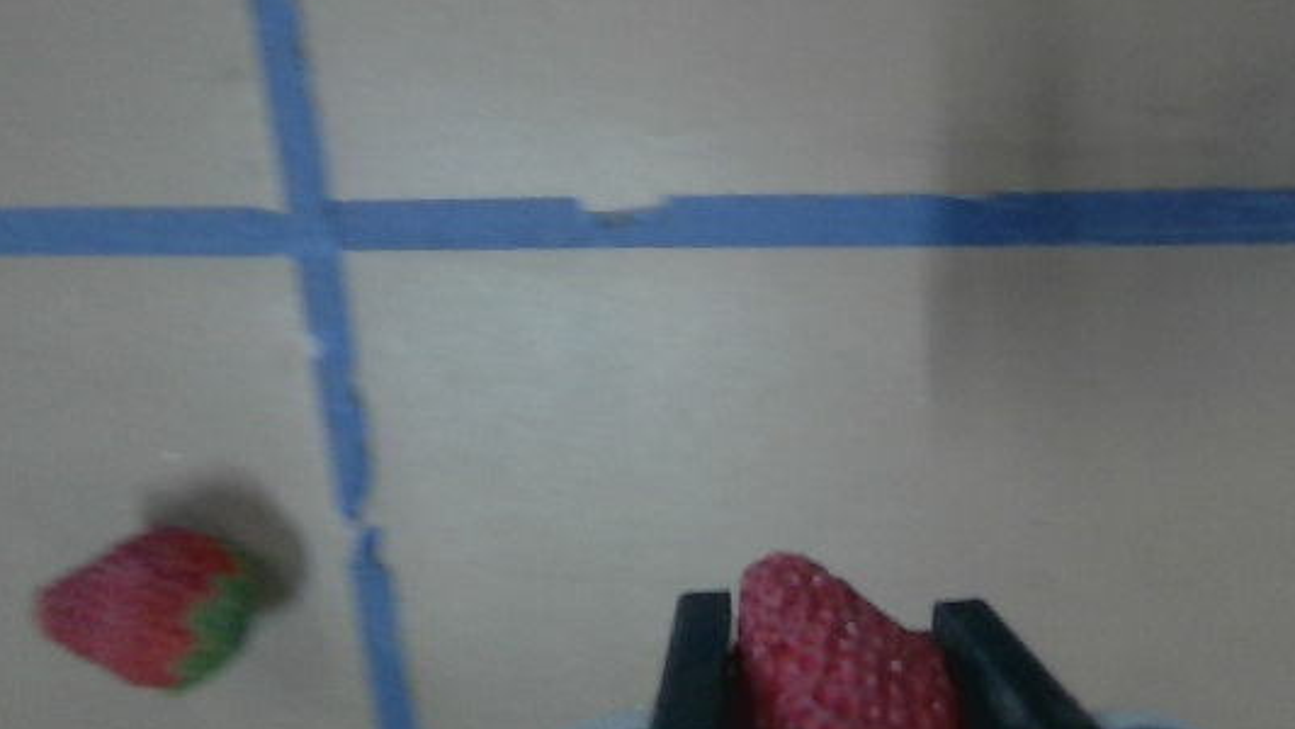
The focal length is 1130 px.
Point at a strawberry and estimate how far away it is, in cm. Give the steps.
Pixel: (159, 611)
Opposite edges: (117, 545), (196, 679)
Size in pixels = √((196 - 117)² + (679 - 545)²) = 156 px
True size ≈ 3.1 cm
Distance = focal length · true size / size in pixels = 1130 · 3.1 / 156 = 22.5 cm
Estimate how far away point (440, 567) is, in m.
0.235
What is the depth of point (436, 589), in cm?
23.7
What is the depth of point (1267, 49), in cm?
18.6
